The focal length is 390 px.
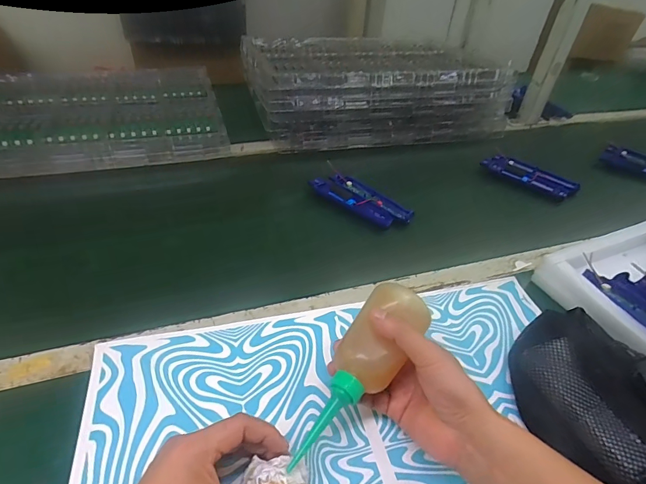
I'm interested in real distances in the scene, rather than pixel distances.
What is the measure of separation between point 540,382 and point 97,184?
73.4 cm

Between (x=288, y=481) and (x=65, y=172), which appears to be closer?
(x=288, y=481)

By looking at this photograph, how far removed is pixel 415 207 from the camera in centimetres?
100.2

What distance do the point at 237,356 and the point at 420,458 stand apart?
0.212m

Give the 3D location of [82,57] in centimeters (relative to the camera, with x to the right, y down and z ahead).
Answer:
(-133.4, -102.5, 214.9)

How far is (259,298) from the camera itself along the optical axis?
1.945 ft

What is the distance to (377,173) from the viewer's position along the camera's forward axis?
0.990m

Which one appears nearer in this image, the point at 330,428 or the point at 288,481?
the point at 288,481

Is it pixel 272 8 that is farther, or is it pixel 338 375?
pixel 272 8

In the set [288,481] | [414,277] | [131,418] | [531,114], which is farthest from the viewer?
[531,114]

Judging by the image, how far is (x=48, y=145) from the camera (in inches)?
27.32

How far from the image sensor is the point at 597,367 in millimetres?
402

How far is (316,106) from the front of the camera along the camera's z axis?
0.776m

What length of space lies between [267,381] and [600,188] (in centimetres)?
87.3

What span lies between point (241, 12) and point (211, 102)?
1282 millimetres

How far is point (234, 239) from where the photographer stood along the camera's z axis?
2.014 feet

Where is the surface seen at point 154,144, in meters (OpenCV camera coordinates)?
(-0.314, -0.182, 0.723)

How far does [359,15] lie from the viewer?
7.694ft

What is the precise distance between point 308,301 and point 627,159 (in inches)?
34.65

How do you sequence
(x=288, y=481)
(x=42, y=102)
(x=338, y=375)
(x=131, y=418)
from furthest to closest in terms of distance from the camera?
(x=42, y=102)
(x=131, y=418)
(x=338, y=375)
(x=288, y=481)

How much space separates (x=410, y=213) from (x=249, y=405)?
390 mm

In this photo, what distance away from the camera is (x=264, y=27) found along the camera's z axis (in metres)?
1.947

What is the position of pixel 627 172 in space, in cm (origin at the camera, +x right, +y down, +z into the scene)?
(68.8, -15.7, 87.7)
